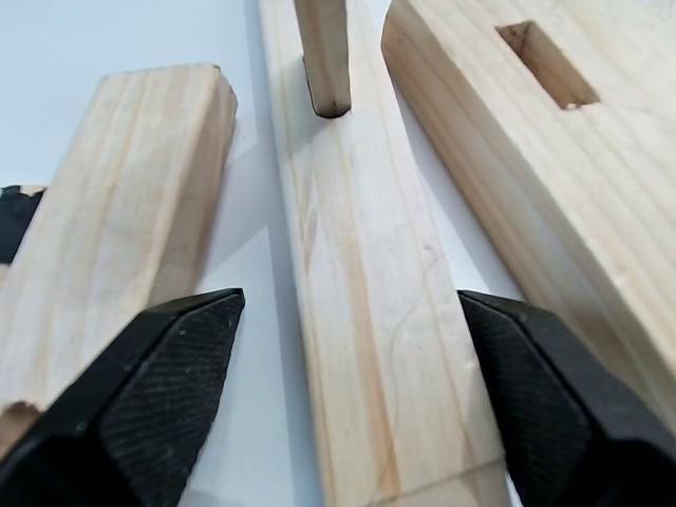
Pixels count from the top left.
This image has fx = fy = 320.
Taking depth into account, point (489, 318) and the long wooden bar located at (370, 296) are 2.8 centimetres apart.
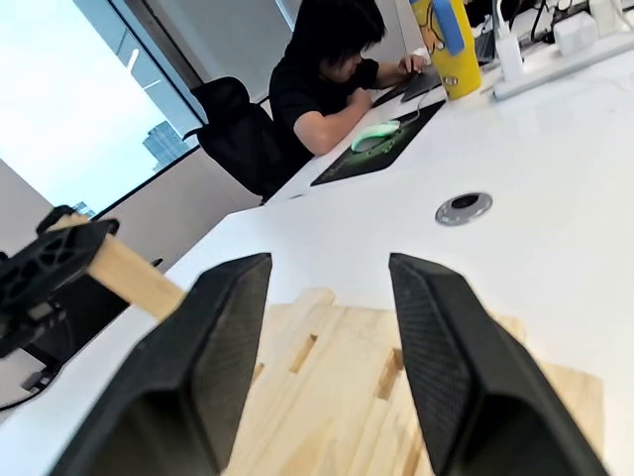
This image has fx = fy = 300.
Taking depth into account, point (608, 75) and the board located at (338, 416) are 51.4 centimetres apart.
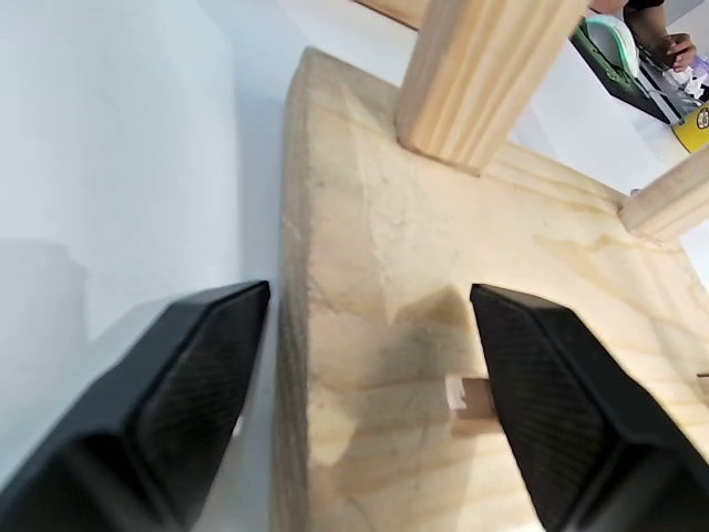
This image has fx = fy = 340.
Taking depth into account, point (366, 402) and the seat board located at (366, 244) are 4.4 centimetres apart.
